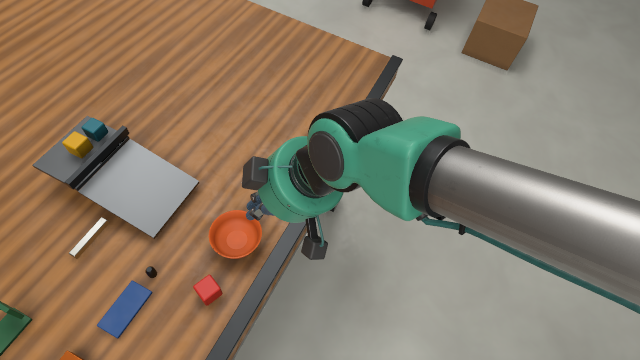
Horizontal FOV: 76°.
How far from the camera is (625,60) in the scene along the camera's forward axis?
2.656m

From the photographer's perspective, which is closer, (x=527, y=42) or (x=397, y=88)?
(x=397, y=88)

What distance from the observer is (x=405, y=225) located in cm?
189.7

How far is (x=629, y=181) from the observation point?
2136mm

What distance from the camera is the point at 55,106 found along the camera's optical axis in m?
1.041

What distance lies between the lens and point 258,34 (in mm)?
1244

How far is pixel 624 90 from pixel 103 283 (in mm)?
2951

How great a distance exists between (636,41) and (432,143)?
3.321m

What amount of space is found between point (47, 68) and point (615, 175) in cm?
253.6

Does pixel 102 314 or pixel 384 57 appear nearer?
pixel 102 314

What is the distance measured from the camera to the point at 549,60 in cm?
259.6

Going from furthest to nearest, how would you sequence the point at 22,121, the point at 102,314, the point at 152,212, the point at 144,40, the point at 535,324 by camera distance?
the point at 535,324 > the point at 144,40 > the point at 22,121 > the point at 152,212 > the point at 102,314

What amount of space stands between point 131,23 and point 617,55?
2925 millimetres

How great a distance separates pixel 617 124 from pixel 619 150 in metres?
0.198

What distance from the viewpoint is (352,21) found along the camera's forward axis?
2.644 meters

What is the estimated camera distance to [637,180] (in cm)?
214.4

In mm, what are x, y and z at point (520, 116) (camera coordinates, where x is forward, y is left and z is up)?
(2319, -1139, 361)

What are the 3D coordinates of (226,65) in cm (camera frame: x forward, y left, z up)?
(116.5, 26.7, 32.7)

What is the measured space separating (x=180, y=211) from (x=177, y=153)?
0.528 ft

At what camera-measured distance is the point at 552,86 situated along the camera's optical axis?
97.28 inches

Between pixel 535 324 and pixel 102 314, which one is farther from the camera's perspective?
pixel 535 324

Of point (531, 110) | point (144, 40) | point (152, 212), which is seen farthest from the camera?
point (531, 110)

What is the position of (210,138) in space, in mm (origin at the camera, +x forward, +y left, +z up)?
(1027, 275, 104)
